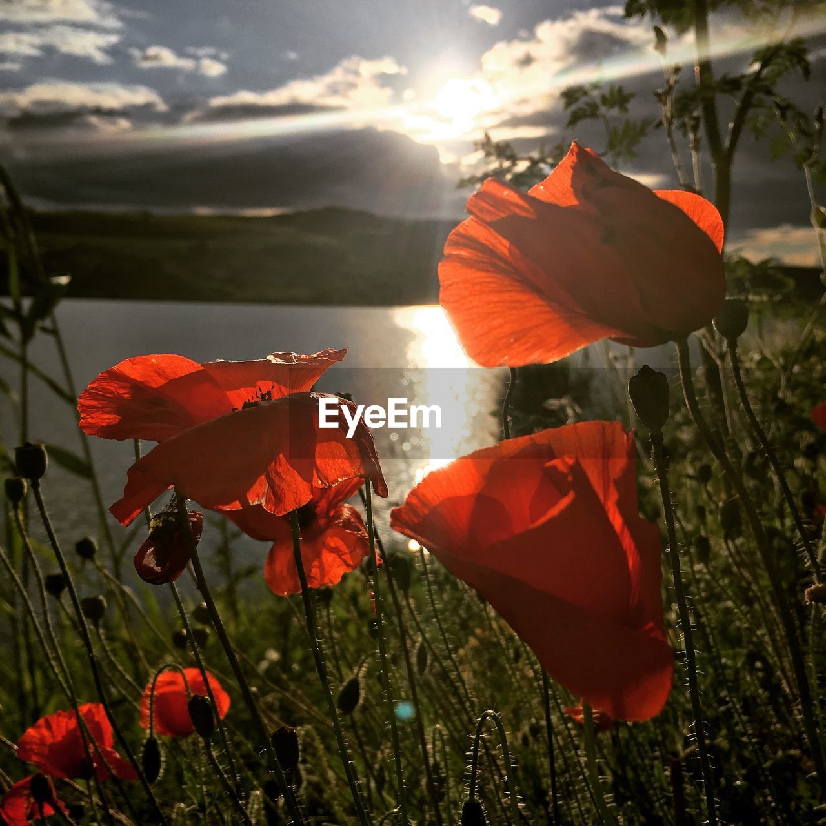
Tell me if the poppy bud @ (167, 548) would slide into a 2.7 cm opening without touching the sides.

Yes

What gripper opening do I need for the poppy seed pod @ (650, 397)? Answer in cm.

My estimate is 0.8 cm.

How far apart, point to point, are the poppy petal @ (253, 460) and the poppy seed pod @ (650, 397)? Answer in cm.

I get 8.8 cm.

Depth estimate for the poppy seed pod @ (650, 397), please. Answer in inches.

10.5 in.

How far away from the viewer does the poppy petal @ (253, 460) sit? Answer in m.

Depth: 0.274 m.

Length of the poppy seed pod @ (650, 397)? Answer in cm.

Around 1.5 cm, longest side.

